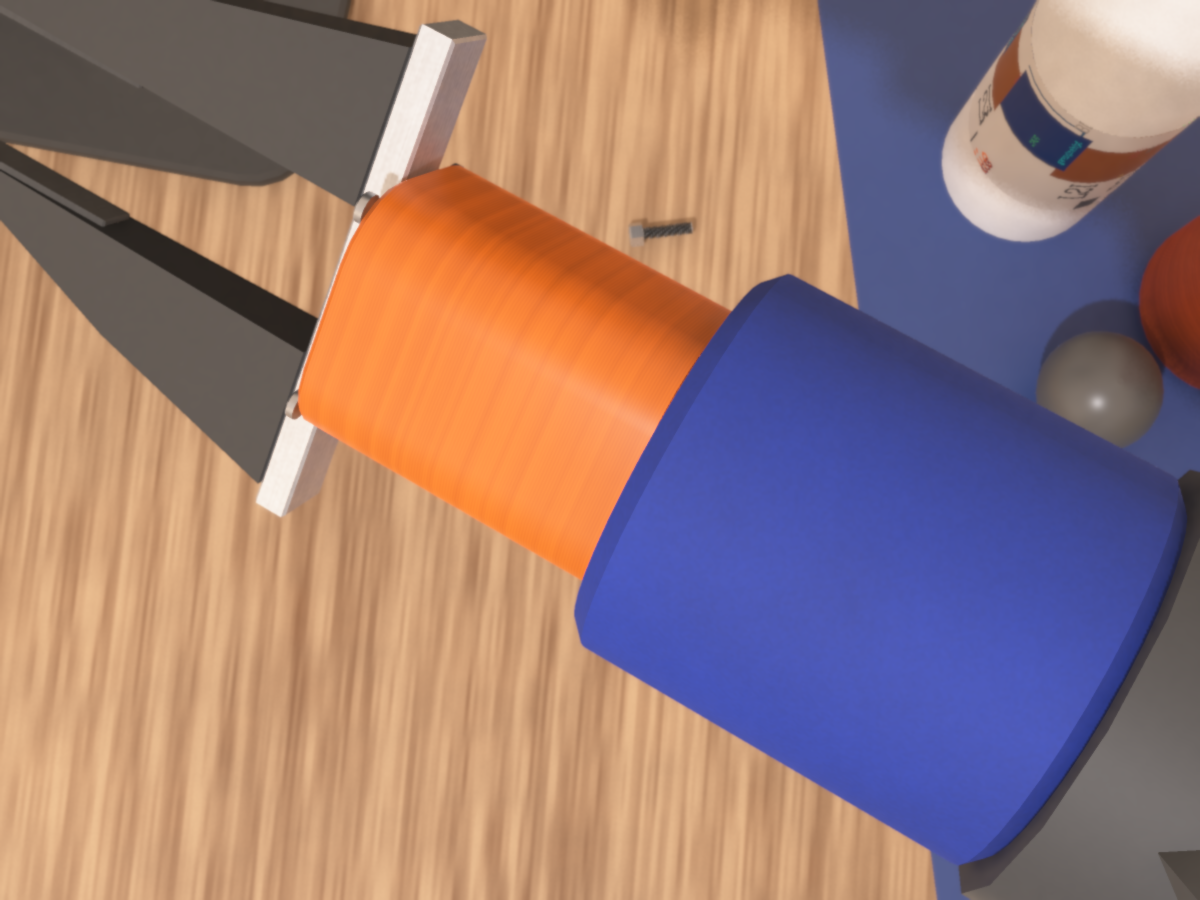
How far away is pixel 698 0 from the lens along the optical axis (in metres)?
0.570

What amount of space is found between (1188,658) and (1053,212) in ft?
1.197

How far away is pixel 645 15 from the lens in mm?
569

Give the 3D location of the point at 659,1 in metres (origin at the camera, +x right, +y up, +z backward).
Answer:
(0.023, 0.170, -0.570)

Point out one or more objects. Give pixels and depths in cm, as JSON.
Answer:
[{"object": "bolt", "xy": [656, 232], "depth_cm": 55.3}]

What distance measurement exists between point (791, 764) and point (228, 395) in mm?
108

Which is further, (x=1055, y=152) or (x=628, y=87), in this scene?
(x=628, y=87)

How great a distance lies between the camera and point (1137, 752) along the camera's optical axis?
183 millimetres

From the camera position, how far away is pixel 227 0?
22.8 centimetres

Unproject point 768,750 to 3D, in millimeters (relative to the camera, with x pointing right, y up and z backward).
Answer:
(24, -43, -213)

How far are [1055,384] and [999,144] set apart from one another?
0.085 meters

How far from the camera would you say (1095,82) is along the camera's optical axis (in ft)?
1.384

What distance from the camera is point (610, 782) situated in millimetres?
532

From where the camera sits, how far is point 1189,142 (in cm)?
56.4

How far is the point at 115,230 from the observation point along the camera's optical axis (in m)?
0.248

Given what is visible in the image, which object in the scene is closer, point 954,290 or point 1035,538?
point 1035,538

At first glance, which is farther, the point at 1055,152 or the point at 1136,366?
the point at 1136,366

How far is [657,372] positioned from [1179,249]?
0.370 meters
